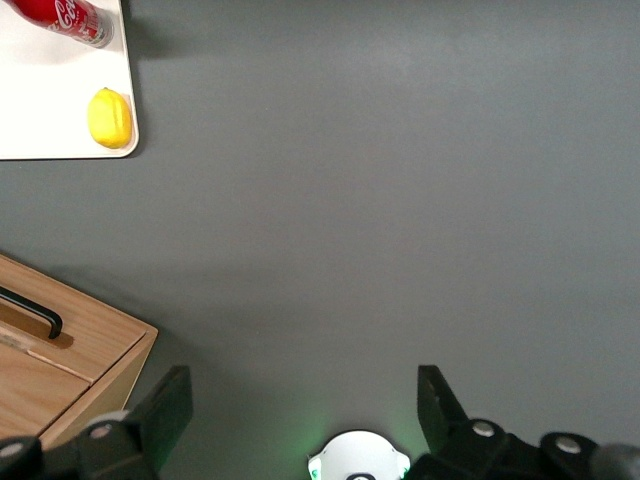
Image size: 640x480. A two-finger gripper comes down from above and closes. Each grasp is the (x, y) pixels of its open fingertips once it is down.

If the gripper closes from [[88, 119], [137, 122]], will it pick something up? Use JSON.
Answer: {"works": true}

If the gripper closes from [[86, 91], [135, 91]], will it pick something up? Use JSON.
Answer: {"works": false, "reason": "slips"}

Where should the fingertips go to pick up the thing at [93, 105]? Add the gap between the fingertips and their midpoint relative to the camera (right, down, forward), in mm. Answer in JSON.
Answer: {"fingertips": [[83, 132], [143, 140]], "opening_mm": 89, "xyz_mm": [-313, -155, 568]}

